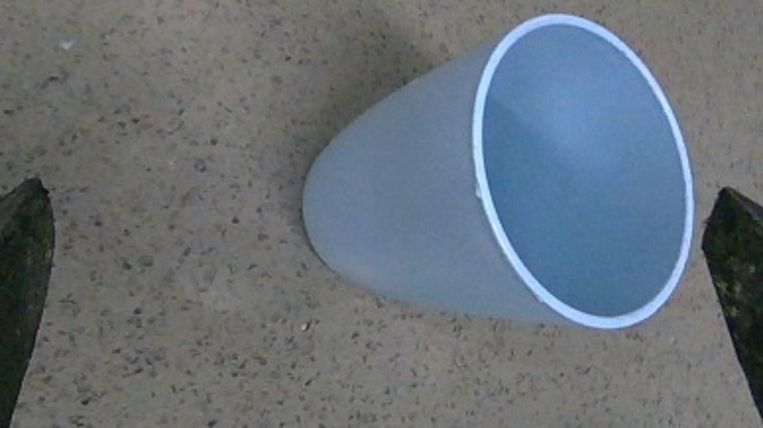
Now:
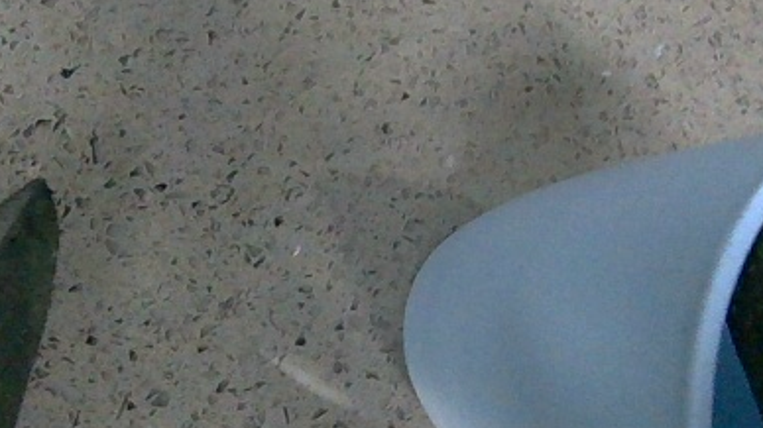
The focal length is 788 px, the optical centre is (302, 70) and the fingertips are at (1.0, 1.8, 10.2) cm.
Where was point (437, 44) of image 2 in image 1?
[305, 24]
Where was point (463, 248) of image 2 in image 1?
[334, 153]
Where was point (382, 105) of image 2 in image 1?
[273, 64]
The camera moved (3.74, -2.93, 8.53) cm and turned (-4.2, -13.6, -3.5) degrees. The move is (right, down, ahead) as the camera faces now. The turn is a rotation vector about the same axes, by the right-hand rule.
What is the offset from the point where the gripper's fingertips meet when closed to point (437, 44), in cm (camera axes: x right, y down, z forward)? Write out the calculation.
Same point in image 1: (305, 24)
Lens distortion: small
With the camera's turn undone = (305, 24) rotated by (4.2, 13.6, 3.5) degrees = (501, -31)
Parallax in y = -31 − 44 = -75 px
Pixels from centre = -31 − 70 = -101 px
Depth = (focal length × move down − pixels from centre × move ahead) / parallax = (788 × (-2.93) − (-101) × 8.53) / (-75) = (-2308.84 − (-861.53)) / (-75) = -1447.31 / (-75) = 19.3 cm
Right of the camera = (x − centre x) × depth / focal length = (437 − 302) × 19.3 / 788 = 3.3 cm
Down from the camera = (y − centre y) × depth / focal length = (44 − 70) × 19.3 / 788 = -0.6 cm
From the fingertips = (right, down, depth) − fingertips = (3.3, -0.6, 19.3) − (1.0, 1.8, 10.2) = (2.3, -2.4, 9.1) cm
Would closing now pinch that exact spot? no
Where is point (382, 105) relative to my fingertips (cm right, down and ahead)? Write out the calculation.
Same point in image 1: (273, 64)
Lens distortion: small
With the camera's turn undone = (273, 64) rotated by (4.2, 13.6, 3.5) degrees = (465, 9)
Parallax in y = 9 − 105 = -96 px
Pixels from centre = 9 − 70 = -61 px
Depth = (focal length × move down − pixels from centre × move ahead) / parallax = (788 × (-2.93) − (-61) × 8.53) / (-96) = (-2308.84 − (-520.33)) / (-96) = -1788.51 / (-96) = 18.6 cm
Right of the camera = (x − centre x) × depth / focal length = (382 − 302) × 18.6 / 788 = 1.9 cm
Down from the camera = (y − centre y) × depth / focal length = (105 − 70) × 18.6 / 788 = 0.8 cm
From the fingertips = (right, down, depth) − fingertips = (1.9, 0.8, 18.6) − (1.0, 1.8, 10.2) = (0.9, -1.0, 8.4) cm
Would closing now pinch that exact spot? no
